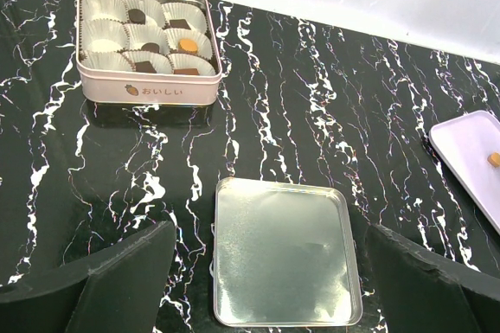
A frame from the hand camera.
Answer: to be horizontally centred in the photo, the pink tin located at (105, 86) moves right.
In the camera's frame, moving the chocolate located at (145, 64) to where the pink tin located at (105, 86) is takes 1 inch to the left, 2 inches down and 2 inches back.
